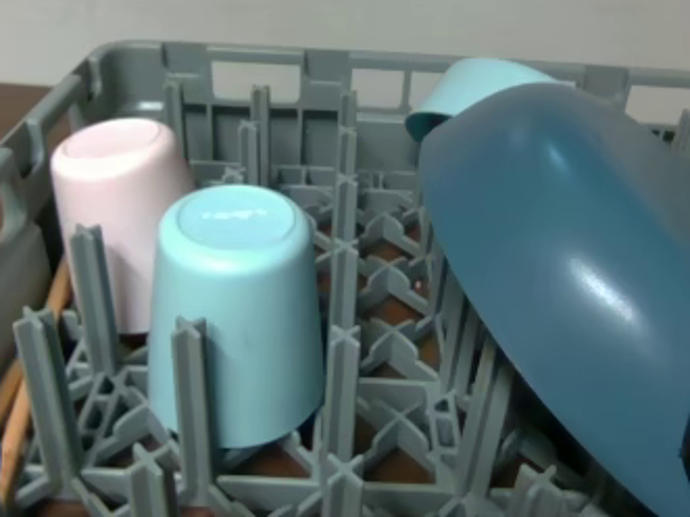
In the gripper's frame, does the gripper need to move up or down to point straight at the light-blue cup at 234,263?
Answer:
Go down.
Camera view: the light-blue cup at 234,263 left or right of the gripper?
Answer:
Left, as far as I can tell.
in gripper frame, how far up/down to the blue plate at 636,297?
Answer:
The gripper should go 29 mm down.
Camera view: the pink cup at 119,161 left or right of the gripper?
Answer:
Left, as far as I can tell.
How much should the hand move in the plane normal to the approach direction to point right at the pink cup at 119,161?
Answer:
You'd move 98 mm left and 37 mm down.
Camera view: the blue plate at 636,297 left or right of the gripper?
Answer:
Right, as far as I can tell.
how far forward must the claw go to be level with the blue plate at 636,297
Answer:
Close to 84 mm.
